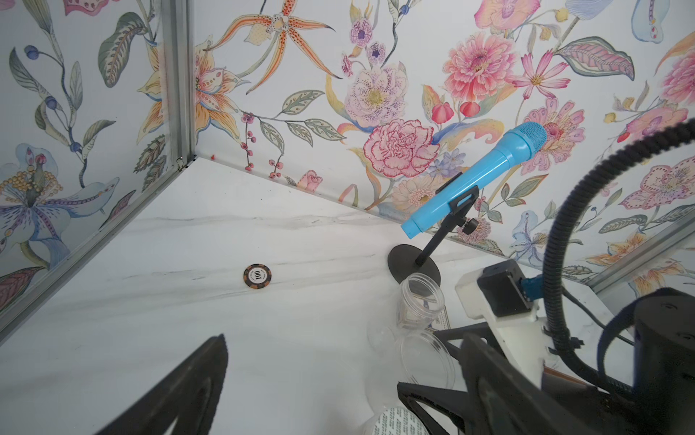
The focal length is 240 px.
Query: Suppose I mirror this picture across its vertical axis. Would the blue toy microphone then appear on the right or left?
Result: left
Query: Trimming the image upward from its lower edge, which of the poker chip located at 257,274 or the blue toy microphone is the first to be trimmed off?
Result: the poker chip
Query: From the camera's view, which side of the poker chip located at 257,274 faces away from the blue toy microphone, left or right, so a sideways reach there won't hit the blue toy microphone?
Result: left
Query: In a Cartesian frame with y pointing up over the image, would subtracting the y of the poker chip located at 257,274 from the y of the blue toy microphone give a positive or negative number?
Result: positive
